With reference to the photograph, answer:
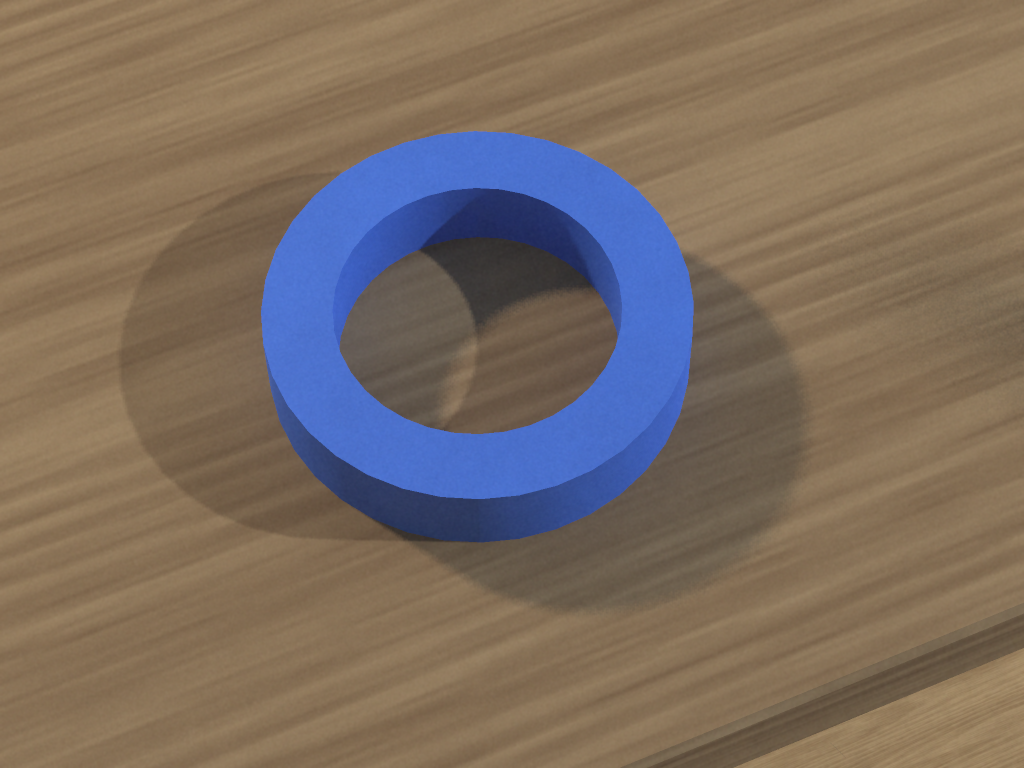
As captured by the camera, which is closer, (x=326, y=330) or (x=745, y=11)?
(x=326, y=330)

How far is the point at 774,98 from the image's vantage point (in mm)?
777

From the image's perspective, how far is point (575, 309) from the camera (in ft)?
2.433

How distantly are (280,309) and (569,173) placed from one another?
8.8 centimetres

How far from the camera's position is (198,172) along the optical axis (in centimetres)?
76.6

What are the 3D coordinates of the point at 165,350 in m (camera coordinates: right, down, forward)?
(-0.094, -0.009, 0.736)

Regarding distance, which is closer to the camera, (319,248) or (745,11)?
(319,248)

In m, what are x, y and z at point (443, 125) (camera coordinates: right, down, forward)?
(-0.019, -0.073, 0.773)

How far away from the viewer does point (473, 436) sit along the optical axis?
0.694 meters

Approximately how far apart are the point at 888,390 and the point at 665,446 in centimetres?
6.2

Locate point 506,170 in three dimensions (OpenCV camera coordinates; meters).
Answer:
(-0.001, -0.058, 0.736)

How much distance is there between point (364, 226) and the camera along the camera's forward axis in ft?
2.385

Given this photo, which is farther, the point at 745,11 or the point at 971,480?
the point at 745,11

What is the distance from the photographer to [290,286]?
2.355 ft

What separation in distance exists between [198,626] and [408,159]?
0.460 ft

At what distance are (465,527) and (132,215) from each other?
13.9cm

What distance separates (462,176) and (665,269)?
2.43 inches

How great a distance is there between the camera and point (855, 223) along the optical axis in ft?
2.478

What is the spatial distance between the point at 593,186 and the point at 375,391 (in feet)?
0.264

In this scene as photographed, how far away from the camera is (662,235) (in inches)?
28.54

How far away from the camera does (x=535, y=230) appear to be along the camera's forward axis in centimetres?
74.5
